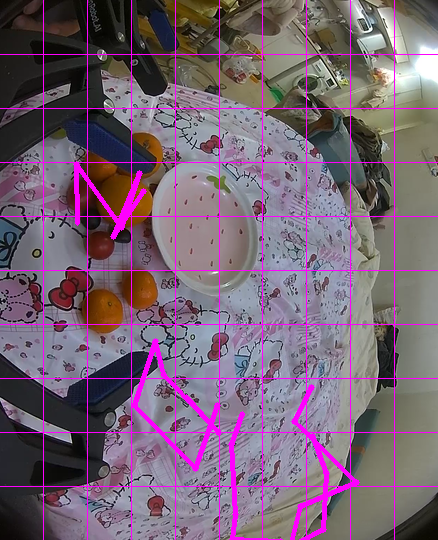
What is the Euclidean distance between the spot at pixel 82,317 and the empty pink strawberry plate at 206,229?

218mm

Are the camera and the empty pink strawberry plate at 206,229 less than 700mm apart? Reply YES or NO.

YES

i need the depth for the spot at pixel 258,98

1585mm

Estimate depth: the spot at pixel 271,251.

410mm

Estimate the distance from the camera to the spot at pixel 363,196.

791mm

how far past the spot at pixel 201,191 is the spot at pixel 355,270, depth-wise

411mm

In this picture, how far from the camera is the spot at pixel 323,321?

520mm

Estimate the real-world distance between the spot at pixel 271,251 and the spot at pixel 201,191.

179mm

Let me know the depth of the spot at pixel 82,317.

179mm

